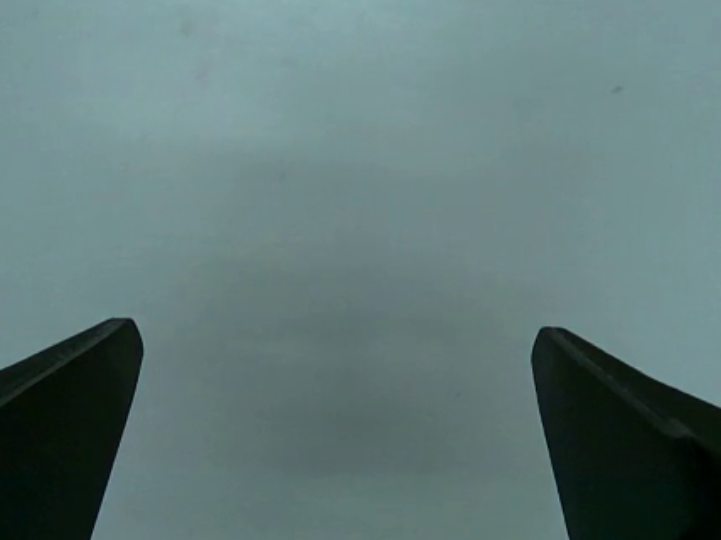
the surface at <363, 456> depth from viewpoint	13.9 inches.
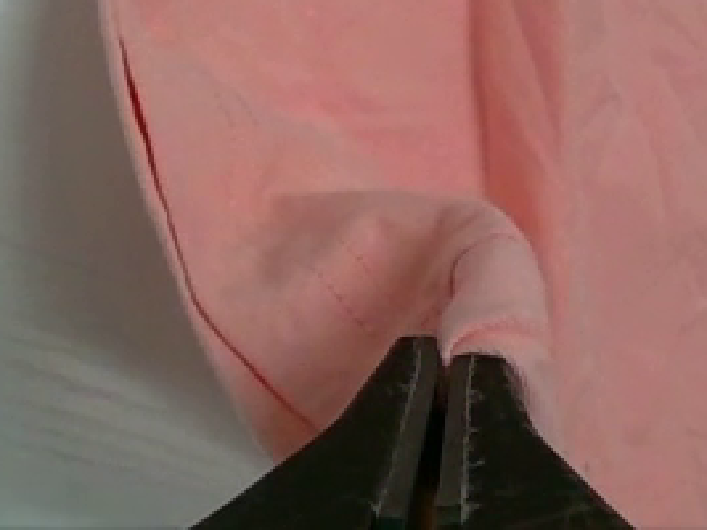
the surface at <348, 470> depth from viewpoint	3.7 inches.
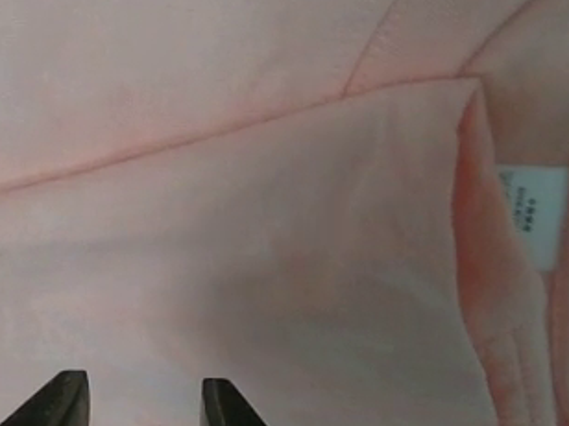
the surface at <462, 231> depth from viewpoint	7.2 inches.
